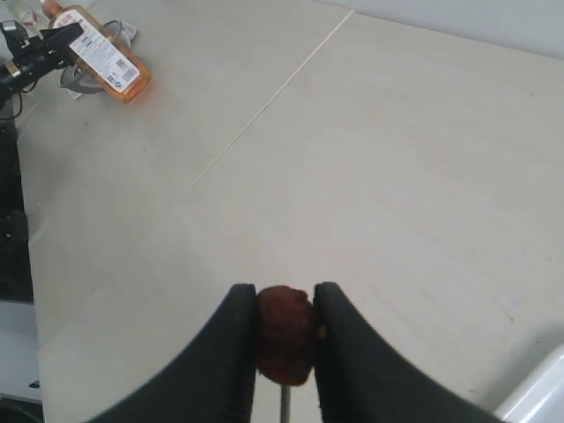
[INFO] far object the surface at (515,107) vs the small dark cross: can't see any small dark cross
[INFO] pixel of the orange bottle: (101,57)
